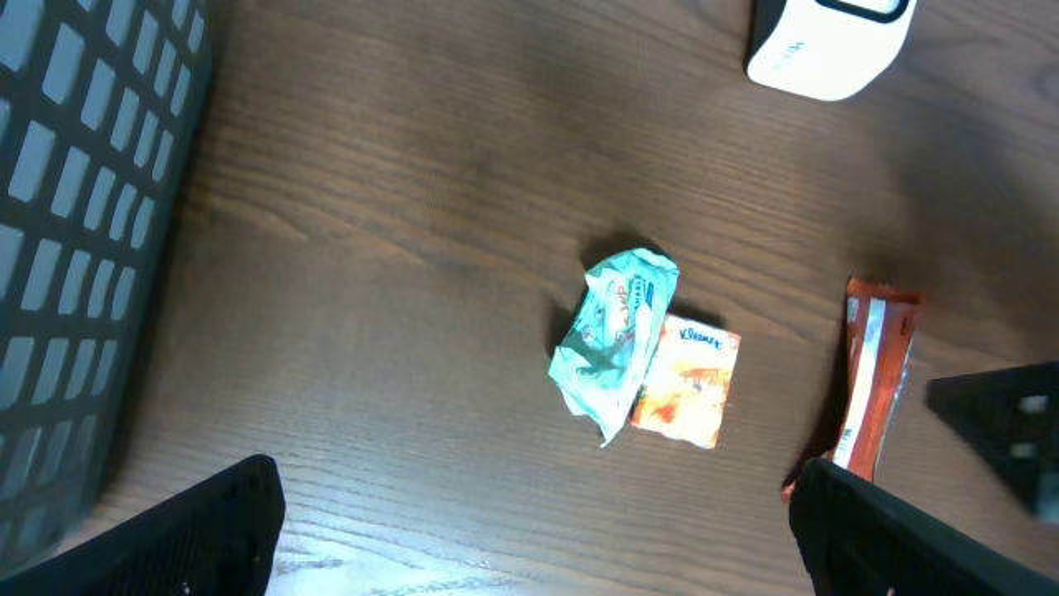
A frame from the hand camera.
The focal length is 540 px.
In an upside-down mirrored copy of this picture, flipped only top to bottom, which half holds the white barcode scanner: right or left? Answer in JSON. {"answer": "right"}
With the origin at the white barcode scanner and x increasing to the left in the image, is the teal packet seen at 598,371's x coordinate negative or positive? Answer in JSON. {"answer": "positive"}
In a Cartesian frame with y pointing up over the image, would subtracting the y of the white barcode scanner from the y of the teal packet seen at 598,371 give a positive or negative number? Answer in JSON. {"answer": "negative"}
